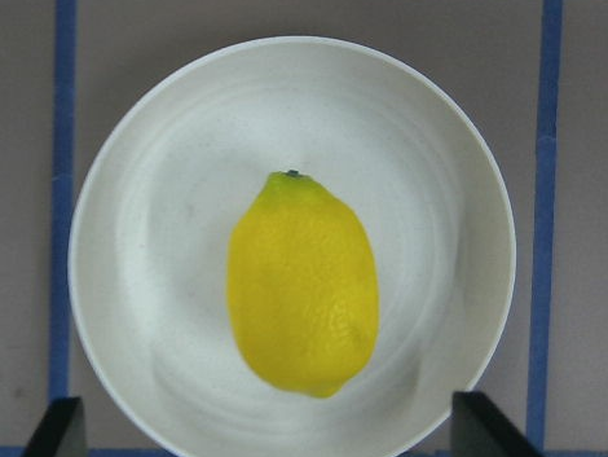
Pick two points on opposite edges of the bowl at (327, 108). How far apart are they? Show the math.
Physical size ≈ 19.5 cm
Endpoints: (69, 260), (514, 260)
Size in the image = 514 - 69 = 445 px
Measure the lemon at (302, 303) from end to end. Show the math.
Physical size ≈ 8.6 cm
Endpoints: (302, 175), (302, 392)
Size in the image = 392 - 175 = 217 px
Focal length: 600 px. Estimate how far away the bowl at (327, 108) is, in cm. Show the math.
Depth = focal length * physical size / size in the image = 600 * 19.5 / 445 = 26.3 cm
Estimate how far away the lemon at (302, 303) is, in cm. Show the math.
Depth = focal length * physical size / size in the image = 600 * 8.6 / 217 = 23.8 cm
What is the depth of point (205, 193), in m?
0.281
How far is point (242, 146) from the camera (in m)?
0.281
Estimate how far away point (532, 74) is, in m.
0.288
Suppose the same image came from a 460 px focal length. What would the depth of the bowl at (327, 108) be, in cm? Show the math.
Depth = focal length * physical size / size in the image = 460 * 19.5 / 445 = 20.2 cm
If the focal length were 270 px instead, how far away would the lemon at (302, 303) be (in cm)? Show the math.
Depth = focal length * physical size / size in the image = 270 * 8.6 / 217 = 10.7 cm
